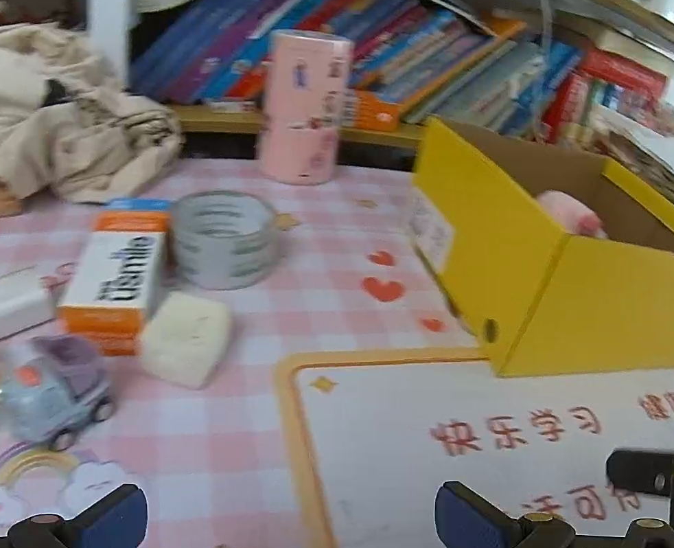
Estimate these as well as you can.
What's the camera depth reading for the checked cloth near (223, 442)? [millimetres] Tell me briefly. Answer: The camera is separated from the checked cloth near (223, 442) by 261 mm.
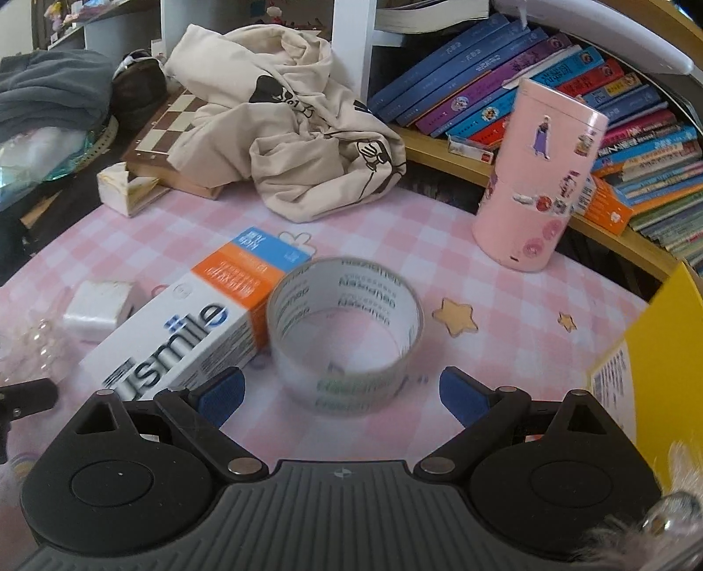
What's the camera depth reading for the tape roll near (345, 333)? [millimetres] Tell me briefly. Answer: The camera is separated from the tape roll near (345, 333) by 213 mm.
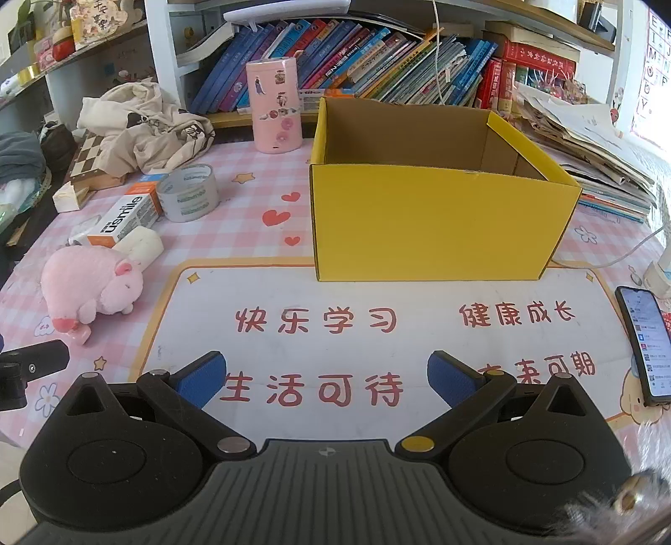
What's the camera depth reading for the yellow box near (436, 227)? [millimetres] Tell me briefly. Answer: The camera is separated from the yellow box near (436, 227) by 243 mm.
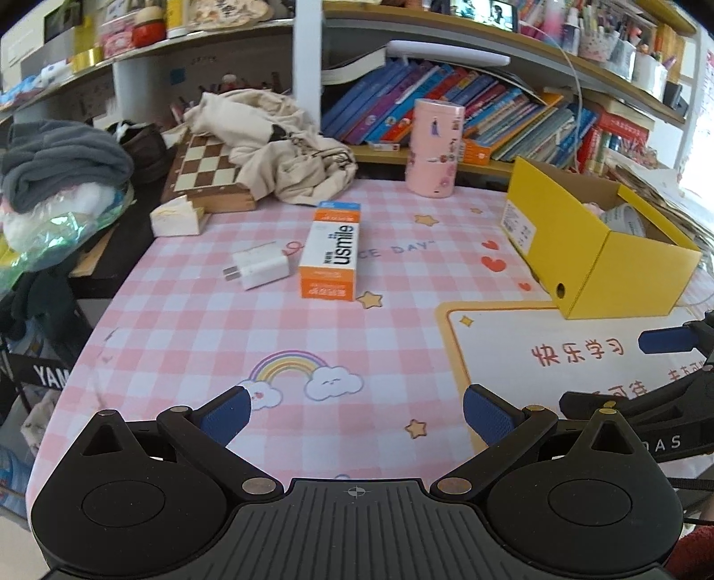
What's the camera depth reading for the counter near (187, 321)? [millimetres] Tell me briefly. Answer: The camera is separated from the counter near (187, 321) by 299 mm.
